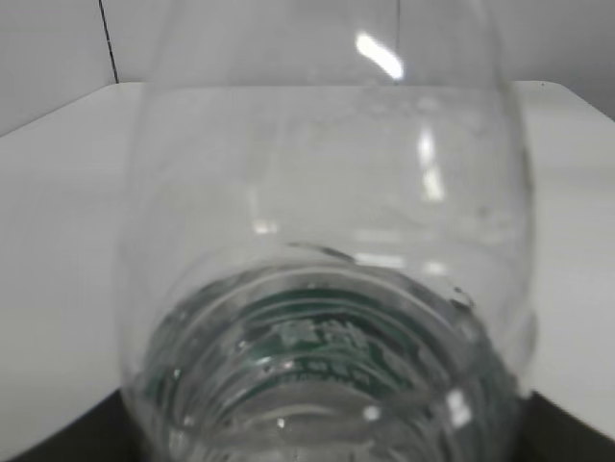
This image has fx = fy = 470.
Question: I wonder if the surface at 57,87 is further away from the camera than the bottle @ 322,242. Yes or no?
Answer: yes

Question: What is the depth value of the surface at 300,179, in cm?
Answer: 36.0 cm

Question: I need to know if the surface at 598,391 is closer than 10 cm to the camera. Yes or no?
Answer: no

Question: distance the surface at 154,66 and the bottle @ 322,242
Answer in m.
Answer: 0.469 m

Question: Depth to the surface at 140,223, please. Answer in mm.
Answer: 311 mm

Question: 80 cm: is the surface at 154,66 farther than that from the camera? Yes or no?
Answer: no

